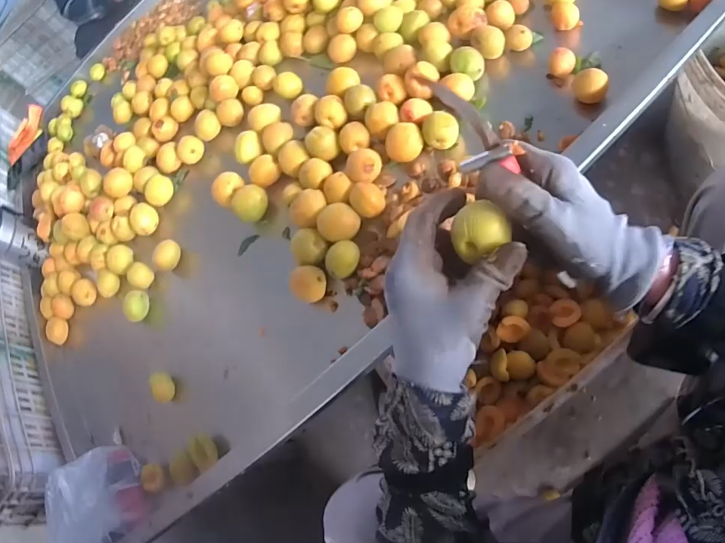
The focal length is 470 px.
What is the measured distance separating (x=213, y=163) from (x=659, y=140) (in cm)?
87.5

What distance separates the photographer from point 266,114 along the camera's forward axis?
0.610 meters

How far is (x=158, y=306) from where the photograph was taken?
649mm

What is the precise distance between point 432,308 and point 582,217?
0.112 m

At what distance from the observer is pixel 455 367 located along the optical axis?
29.3 cm

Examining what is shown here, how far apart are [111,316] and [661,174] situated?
42.43 inches

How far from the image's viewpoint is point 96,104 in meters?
0.948

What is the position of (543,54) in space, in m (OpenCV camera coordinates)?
(0.234, -0.284, 0.529)

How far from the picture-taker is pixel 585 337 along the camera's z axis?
554 mm

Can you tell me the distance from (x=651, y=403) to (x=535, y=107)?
578 millimetres

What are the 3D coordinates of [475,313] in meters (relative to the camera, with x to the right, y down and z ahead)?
(0.071, 0.027, 0.289)

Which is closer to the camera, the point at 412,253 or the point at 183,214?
the point at 412,253

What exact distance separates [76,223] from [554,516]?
0.814m

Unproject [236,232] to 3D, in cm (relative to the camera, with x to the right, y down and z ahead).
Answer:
(-17.4, -5.0, 62.5)

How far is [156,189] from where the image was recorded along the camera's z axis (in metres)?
0.669

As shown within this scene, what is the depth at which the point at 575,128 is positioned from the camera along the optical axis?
19.04 inches

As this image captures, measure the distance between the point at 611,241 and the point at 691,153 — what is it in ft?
1.785

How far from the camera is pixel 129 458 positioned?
58.0 cm

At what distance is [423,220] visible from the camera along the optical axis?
312mm

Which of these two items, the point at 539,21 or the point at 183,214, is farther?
the point at 183,214

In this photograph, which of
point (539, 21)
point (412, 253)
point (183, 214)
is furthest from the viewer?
point (183, 214)

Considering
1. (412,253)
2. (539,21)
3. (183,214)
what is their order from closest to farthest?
(412,253) < (539,21) < (183,214)
